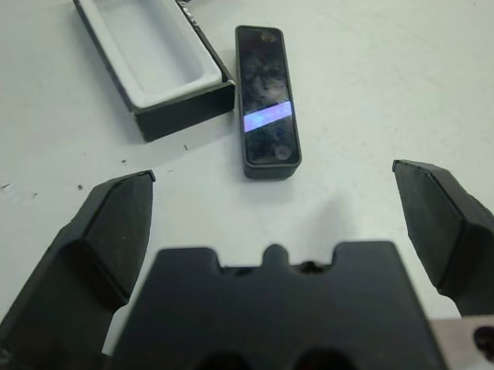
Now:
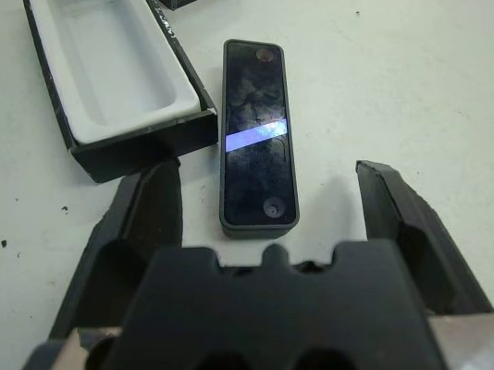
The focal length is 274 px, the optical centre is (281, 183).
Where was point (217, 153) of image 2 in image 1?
[235, 117]
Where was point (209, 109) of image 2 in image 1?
[229, 81]
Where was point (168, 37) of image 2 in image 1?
[192, 24]
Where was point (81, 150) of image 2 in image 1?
[141, 112]
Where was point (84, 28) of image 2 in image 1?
[119, 19]
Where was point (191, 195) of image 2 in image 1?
[217, 149]
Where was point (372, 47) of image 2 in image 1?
[357, 28]
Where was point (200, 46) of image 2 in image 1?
[212, 32]
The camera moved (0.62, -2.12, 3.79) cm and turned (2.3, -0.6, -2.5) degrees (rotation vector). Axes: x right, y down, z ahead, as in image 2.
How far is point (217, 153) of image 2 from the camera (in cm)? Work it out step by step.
Same point in image 1: (235, 117)
Lens distortion: small
With the camera's turn undone = (235, 117) rotated by (-2.3, 0.6, 2.5) degrees = (241, 127)
Shift in y = 127 − 153 = -26 px
Pixels from centre = 127 − 183 = -56 px
Depth = (focal length × move down − pixels from centre × move ahead) / shift = (274 × (-2.12) − (-56) × 3.79) / (-26) = (-580.88 − (-212.24)) / (-26) = -368.64 / (-26) = 14.2 cm
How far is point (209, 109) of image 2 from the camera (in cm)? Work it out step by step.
Same point in image 1: (229, 81)
Lens distortion: small
With the camera's turn undone = (229, 81) rotated by (-2.3, 0.6, 2.5) degrees = (237, 91)
Shift in x = 237 − 209 = 28 px
Pixels from centre = 237 − 281 = -44 px
Depth = (focal length × move right − pixels from centre × move ahead) / shift = (274 × 0.62 − (-44) × 3.79) / 28 = (169.88 − (-166.76)) / 28 = 336.64 / 28 = 12.0 cm
